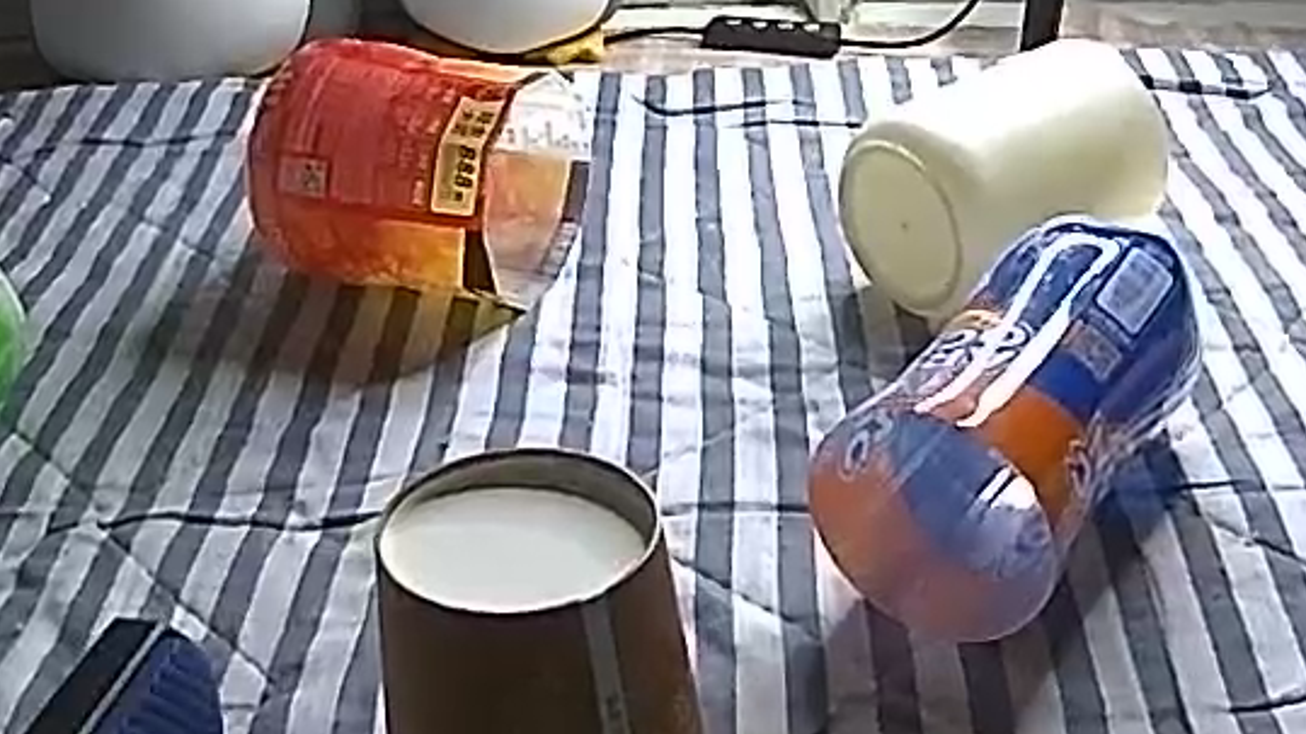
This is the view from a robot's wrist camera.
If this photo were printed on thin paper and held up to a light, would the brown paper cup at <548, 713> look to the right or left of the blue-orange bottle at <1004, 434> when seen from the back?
right
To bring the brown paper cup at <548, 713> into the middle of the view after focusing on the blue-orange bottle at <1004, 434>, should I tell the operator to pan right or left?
left
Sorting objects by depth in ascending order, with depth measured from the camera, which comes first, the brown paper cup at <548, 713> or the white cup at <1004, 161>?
the brown paper cup
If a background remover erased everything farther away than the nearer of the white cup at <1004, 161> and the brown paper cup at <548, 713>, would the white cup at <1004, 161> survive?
no
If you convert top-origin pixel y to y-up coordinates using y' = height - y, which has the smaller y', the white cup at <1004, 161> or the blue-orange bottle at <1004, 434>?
the blue-orange bottle
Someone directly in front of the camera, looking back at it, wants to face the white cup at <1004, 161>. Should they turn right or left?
left
